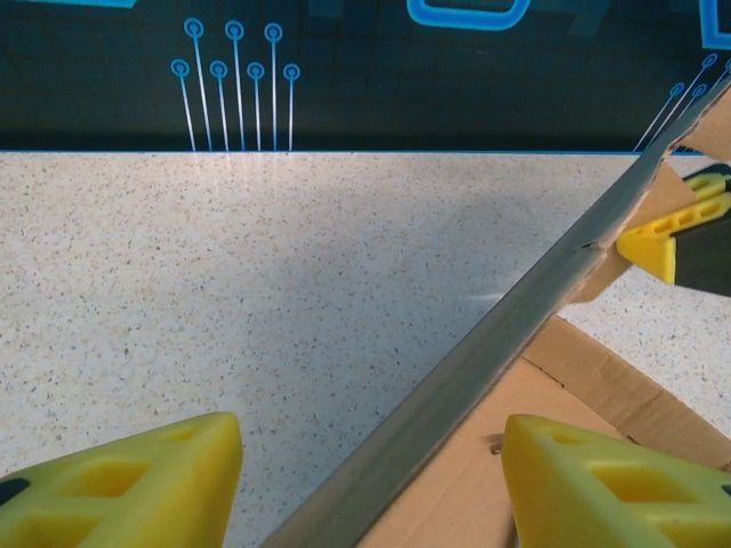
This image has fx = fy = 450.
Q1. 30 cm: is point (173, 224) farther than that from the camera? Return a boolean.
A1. True

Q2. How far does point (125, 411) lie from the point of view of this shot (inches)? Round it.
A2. Roughly 12 in from the viewpoint.

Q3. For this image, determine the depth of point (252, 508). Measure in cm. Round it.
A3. That's 28 cm.

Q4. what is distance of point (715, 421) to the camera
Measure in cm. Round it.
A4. It's 37 cm away.

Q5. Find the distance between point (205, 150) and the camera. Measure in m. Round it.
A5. Maybe 0.51 m.

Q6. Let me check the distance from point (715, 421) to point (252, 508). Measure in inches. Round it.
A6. ~15 in

